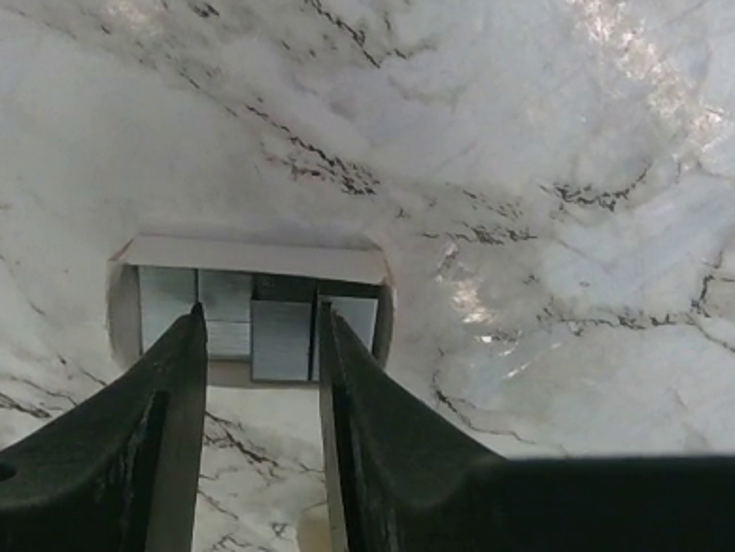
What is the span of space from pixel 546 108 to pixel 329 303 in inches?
2.29

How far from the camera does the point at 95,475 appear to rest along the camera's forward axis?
0.070 metres

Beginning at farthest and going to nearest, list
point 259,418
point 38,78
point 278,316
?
point 259,418
point 278,316
point 38,78

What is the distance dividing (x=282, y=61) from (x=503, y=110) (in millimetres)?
44

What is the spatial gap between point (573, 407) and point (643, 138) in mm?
69

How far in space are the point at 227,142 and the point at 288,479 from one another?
0.094m

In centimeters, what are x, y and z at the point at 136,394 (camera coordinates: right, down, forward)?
(-3.1, 1.6, 9.8)

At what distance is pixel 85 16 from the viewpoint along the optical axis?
0.431 feet

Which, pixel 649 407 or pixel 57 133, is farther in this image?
pixel 649 407

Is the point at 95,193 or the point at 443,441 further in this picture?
the point at 95,193

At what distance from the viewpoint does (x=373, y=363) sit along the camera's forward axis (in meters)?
0.115

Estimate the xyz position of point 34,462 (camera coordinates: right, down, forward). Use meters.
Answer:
(-0.035, 0.019, 0.075)

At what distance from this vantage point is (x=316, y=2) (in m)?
0.133

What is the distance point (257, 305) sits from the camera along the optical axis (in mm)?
155

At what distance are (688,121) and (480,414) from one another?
82 mm

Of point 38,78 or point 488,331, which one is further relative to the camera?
point 488,331

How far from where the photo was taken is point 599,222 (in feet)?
0.527

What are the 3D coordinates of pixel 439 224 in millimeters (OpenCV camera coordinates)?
(15, -11, 159)

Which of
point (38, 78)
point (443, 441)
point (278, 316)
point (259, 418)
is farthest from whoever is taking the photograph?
point (259, 418)

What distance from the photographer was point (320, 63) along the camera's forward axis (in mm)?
139

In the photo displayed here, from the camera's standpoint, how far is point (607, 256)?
0.165 m

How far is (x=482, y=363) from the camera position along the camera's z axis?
17.9cm
